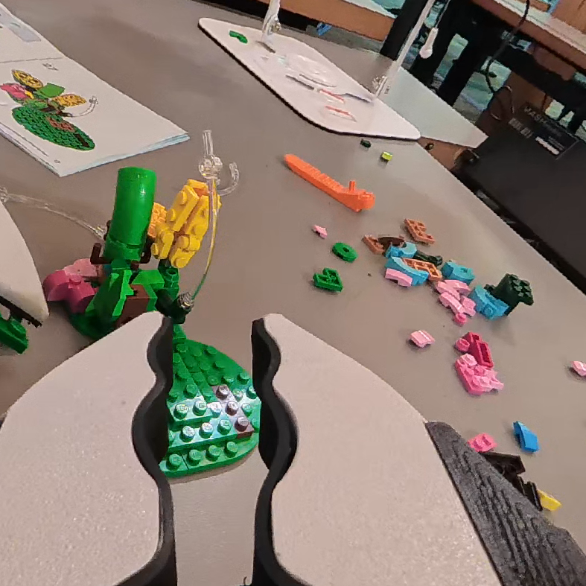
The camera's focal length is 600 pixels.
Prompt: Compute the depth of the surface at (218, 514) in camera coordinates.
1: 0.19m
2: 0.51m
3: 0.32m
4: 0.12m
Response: 1

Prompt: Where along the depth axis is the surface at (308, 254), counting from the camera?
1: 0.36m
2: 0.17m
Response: 1

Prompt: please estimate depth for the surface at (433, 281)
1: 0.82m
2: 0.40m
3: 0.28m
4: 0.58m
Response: 2

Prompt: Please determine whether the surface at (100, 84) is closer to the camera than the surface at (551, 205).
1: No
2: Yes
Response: 2

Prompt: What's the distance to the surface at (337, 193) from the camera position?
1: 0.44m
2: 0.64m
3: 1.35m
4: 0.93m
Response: 1

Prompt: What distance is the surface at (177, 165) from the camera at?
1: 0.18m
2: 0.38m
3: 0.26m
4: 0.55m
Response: 2

